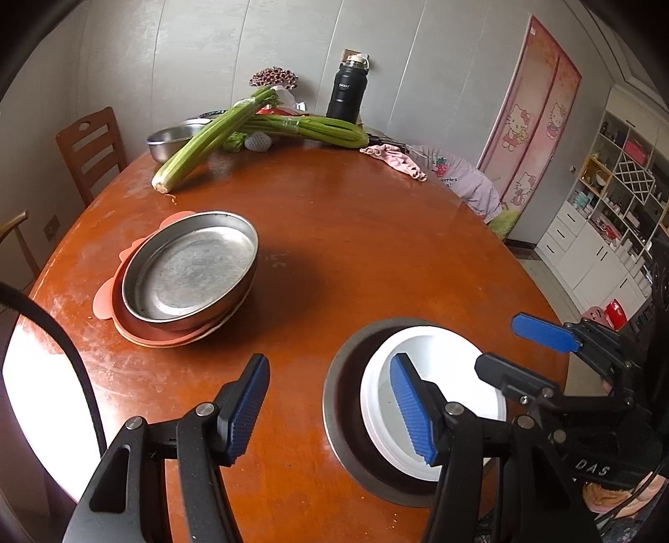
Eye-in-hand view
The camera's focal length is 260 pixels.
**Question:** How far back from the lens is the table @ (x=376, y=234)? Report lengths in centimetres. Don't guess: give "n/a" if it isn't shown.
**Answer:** 36.4 centimeters.

